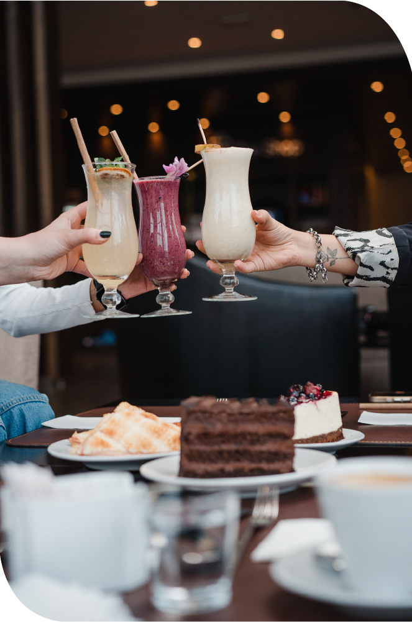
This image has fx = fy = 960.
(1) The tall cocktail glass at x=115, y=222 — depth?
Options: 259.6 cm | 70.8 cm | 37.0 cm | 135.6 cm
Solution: 135.6 cm
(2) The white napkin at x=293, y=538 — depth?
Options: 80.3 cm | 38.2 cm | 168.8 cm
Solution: 80.3 cm
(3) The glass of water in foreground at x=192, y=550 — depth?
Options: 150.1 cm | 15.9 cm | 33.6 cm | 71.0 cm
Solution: 71.0 cm
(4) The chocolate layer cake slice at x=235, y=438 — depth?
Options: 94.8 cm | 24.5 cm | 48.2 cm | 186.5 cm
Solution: 94.8 cm
